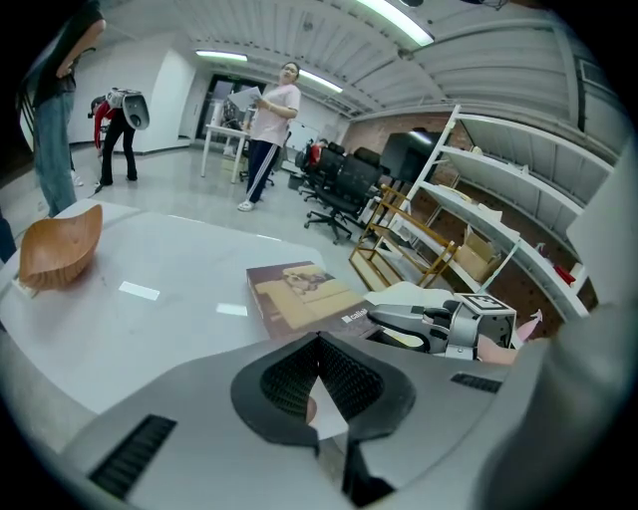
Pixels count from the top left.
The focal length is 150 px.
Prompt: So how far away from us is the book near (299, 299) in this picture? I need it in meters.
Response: 0.219

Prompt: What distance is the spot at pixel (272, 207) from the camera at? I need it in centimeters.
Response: 186.3

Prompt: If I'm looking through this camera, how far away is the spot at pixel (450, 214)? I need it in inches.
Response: 56.5

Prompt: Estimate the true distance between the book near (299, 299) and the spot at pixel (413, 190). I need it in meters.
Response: 1.663

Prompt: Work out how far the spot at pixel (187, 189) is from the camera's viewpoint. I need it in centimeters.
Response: 139.0

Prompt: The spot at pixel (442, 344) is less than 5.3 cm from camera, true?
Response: no

